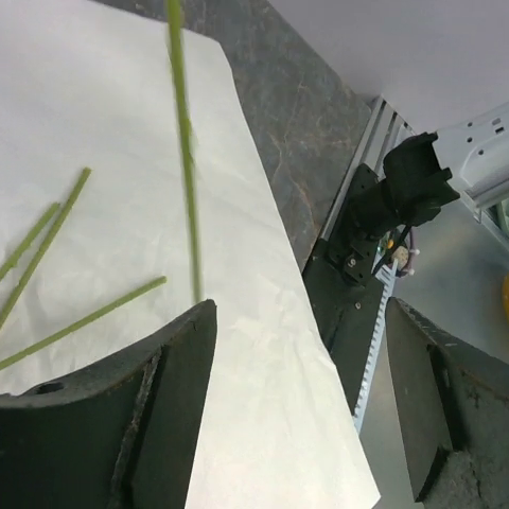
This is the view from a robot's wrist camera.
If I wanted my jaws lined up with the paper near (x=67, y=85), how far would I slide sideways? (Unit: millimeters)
Left: 215 millimeters.
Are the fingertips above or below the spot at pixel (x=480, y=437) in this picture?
Above.
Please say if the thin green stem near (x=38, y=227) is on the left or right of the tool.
Left.
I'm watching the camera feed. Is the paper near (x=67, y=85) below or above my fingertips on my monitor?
Above.
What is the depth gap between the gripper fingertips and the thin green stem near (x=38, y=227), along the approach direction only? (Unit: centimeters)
Roughly 13.7 centimeters.
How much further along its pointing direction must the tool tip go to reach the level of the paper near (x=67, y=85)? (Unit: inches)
Roughly 11.0 inches.
